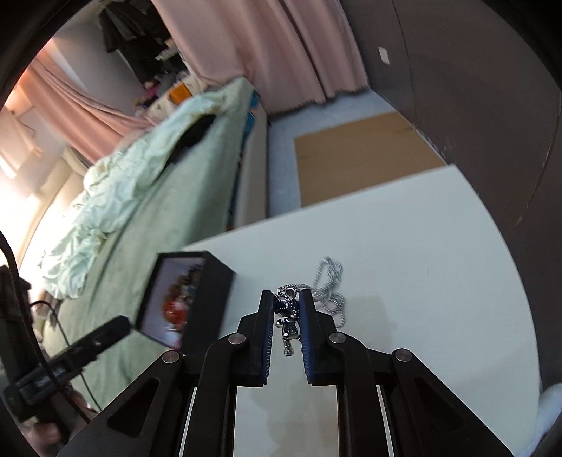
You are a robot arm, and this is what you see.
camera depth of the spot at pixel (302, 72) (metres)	1.089
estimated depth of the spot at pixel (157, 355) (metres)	0.253
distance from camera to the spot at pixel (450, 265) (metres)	0.166
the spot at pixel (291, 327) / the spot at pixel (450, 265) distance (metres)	0.168
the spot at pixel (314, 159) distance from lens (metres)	1.033
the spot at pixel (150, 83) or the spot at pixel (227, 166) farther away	spot at pixel (150, 83)
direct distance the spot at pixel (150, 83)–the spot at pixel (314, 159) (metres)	2.145
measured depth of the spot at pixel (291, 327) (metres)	0.115
